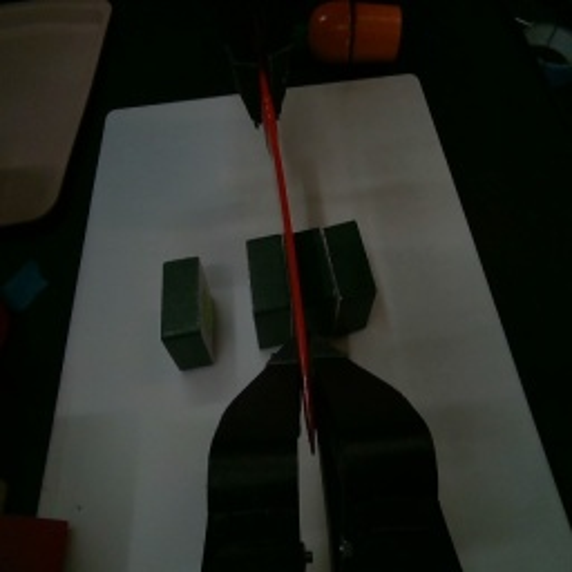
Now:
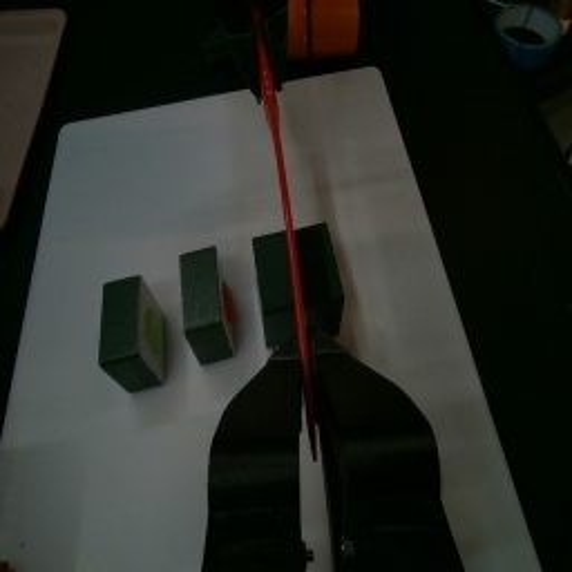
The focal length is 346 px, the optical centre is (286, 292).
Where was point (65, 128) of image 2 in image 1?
[112, 114]
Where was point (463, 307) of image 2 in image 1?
[501, 307]
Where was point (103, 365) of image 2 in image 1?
[165, 340]
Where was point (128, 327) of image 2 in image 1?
[188, 305]
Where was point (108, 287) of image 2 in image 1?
[168, 266]
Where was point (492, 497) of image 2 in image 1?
[532, 487]
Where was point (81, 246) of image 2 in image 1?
[129, 229]
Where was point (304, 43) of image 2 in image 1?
[347, 47]
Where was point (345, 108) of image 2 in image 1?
[384, 112]
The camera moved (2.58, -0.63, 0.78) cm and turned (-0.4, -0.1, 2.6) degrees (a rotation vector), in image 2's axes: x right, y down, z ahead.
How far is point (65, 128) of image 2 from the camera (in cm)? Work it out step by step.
Match in image 1: (112, 114)
Lens distortion: small, but non-square pixels can throw off triangulation
Estimated depth ~ 25.3 cm
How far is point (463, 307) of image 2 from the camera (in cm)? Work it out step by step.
Match in image 1: (501, 307)
Lens distortion: small
With the camera's turn undone = (501, 307) rotated by (0.4, 0.1, -2.6) degrees = (502, 295)
Shift in x = 502 - 463 = 39 px
Pixels from centre = 502 - 286 = 216 px
Depth = (focal length * move right - pixels from centre * move ahead) / shift = (346 * 2.58 - 216 * 0.78) / 39 = (892.68 - 168.48) / 39 = 724.2 / 39 = 18.6 cm
